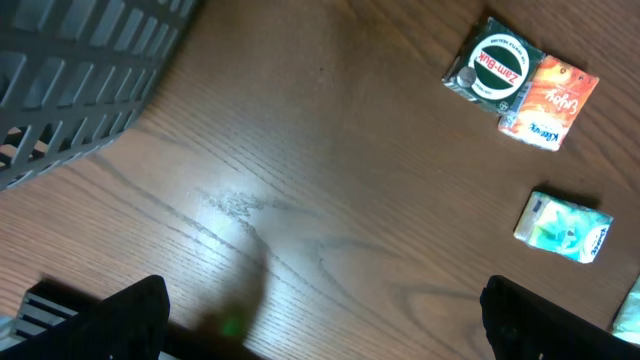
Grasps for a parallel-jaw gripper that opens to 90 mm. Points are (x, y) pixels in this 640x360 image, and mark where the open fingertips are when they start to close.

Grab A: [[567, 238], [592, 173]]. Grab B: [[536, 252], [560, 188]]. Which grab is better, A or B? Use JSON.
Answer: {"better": "B", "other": "finger_hits_object"}

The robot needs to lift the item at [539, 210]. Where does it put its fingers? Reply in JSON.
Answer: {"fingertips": [[539, 254], [571, 190]]}

